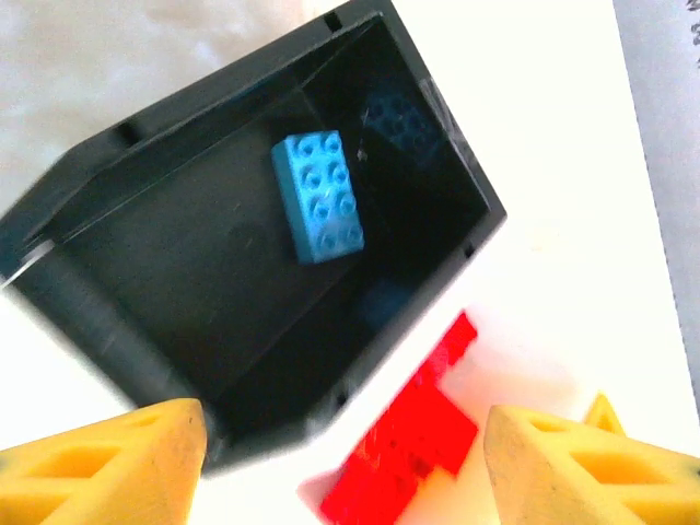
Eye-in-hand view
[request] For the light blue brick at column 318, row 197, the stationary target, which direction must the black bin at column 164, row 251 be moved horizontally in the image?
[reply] Right.
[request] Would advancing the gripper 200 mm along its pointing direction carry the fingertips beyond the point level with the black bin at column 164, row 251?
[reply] Yes.
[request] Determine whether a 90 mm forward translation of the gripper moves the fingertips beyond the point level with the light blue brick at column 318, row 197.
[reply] No.
